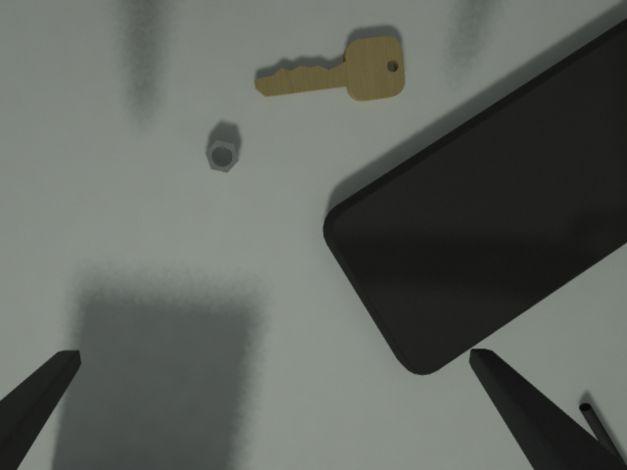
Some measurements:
- Camera distance of the nut seen at (229, 148)?
- approximately 0.158 m
- Tell me how far it is between the nut seen at (229, 148) and the key seen at (351, 73).
- approximately 0.048 m
- How far is the phone seen at (523, 194) from where the picture was taken?
- approximately 0.178 m
- Estimate the camera's range to pixel (93, 258).
- approximately 0.158 m
- From this vantage point, how far off is pixel (551, 89)?
- approximately 0.175 m
- Quick one: depth of the key seen at (351, 73)?
- approximately 0.165 m
- How far into the scene is pixel (291, 225), counting from the camera?
- approximately 0.170 m
